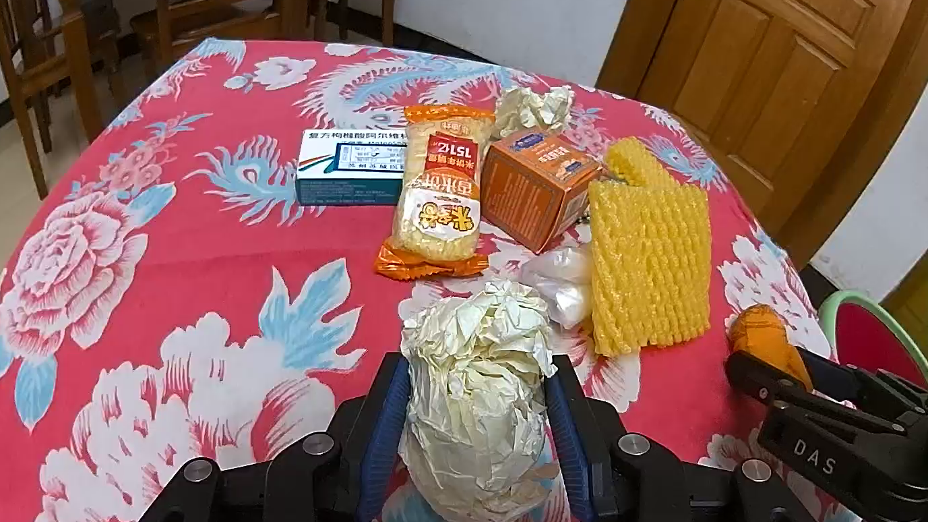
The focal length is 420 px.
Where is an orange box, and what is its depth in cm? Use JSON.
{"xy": [532, 193], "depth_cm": 20.6}
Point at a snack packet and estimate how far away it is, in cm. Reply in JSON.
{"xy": [435, 223], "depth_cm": 18.7}
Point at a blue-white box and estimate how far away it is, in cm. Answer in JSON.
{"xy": [346, 168], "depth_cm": 20.9}
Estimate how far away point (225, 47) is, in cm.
33.6
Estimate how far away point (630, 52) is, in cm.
122.1
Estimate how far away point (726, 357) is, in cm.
20.2
